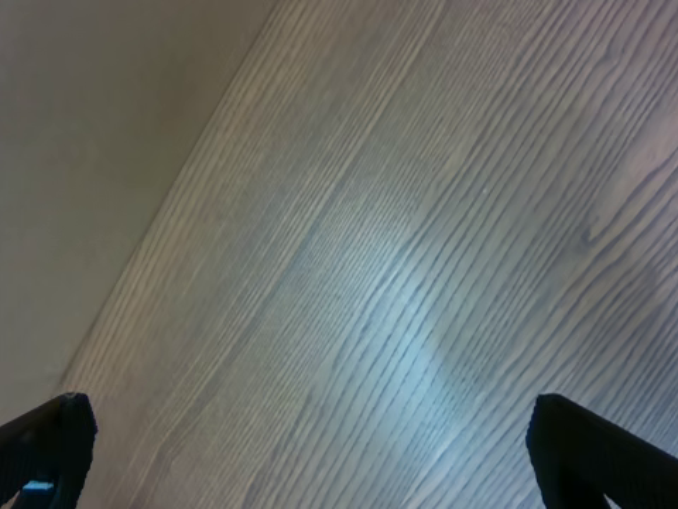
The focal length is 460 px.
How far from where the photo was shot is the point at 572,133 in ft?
1.276

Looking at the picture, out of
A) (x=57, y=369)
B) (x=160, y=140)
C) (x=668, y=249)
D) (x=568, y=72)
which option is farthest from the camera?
(x=57, y=369)

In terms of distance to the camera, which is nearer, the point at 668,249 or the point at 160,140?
the point at 668,249

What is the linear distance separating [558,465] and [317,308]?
352 millimetres

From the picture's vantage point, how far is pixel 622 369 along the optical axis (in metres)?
0.364

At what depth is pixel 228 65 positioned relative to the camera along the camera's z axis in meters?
0.471

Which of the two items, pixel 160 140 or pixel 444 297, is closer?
pixel 444 297

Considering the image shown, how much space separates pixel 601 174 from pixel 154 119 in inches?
15.55

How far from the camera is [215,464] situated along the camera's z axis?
1.472ft

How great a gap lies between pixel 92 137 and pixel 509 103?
0.362m

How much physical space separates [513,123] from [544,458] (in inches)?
14.24

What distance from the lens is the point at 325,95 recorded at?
0.453m

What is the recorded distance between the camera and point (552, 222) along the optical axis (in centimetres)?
38.7

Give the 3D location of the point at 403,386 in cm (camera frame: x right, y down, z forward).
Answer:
(5.5, 11.6, 40.7)

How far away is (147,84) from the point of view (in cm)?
40.1

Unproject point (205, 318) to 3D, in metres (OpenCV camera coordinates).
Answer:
(-0.139, 0.067, 0.466)

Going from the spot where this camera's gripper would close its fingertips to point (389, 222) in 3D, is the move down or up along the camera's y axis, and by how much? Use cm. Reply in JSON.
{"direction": "up", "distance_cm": 6.3}

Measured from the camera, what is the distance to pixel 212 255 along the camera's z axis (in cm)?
47.1

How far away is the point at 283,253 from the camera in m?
0.449

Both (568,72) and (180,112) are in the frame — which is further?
(180,112)

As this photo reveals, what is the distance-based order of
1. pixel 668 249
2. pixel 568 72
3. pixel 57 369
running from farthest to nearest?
pixel 57 369
pixel 568 72
pixel 668 249

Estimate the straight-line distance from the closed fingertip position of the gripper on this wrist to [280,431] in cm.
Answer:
36.8

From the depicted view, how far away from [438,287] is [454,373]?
74 mm

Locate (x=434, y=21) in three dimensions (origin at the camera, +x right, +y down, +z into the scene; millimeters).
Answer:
(88, -215, 429)

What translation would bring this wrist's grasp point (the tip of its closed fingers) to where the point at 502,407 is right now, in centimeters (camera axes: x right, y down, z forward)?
(14.0, 9.1, 28.9)

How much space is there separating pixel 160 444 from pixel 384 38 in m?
0.468

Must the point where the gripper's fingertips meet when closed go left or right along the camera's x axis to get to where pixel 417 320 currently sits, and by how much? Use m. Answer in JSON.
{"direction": "right", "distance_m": 0.075}
